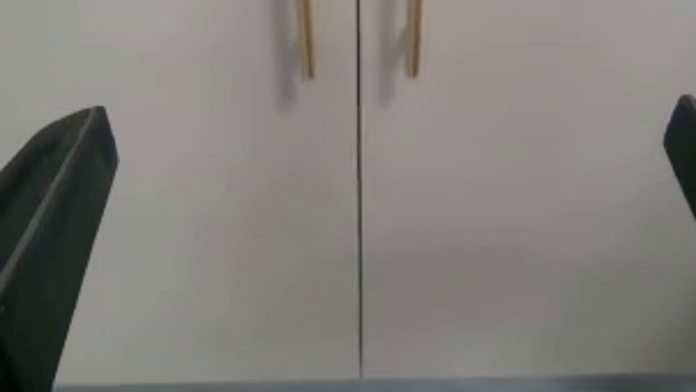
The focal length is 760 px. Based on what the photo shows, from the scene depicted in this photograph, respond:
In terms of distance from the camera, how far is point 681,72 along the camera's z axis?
568 millimetres

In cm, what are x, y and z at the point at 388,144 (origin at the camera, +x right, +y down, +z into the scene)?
(3.2, -4.3, 61.5)

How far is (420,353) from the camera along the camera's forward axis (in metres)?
0.82

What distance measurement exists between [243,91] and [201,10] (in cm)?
7.5

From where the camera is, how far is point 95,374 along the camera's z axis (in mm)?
818

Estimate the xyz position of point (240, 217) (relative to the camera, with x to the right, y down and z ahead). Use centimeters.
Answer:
(-9.7, 2.0, 66.7)

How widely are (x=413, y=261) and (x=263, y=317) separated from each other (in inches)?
6.63

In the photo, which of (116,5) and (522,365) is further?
(522,365)

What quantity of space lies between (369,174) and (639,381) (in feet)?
1.75

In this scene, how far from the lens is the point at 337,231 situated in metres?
0.68

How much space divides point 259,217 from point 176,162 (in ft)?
0.30

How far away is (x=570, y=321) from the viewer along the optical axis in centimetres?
78.4

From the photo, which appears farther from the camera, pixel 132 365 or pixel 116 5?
pixel 132 365

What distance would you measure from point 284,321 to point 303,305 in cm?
3.4

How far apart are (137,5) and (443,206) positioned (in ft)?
1.02

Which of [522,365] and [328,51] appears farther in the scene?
[522,365]

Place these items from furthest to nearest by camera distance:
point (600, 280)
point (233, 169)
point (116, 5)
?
point (600, 280) → point (233, 169) → point (116, 5)

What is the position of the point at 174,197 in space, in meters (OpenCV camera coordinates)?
(-0.153, 0.001, 0.647)

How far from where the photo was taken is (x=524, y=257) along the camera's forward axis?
713mm

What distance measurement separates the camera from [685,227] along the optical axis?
2.249ft

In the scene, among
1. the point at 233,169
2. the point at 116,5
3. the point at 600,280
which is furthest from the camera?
the point at 600,280

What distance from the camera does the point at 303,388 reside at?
939mm

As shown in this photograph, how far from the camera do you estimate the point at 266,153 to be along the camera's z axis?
2.029 ft
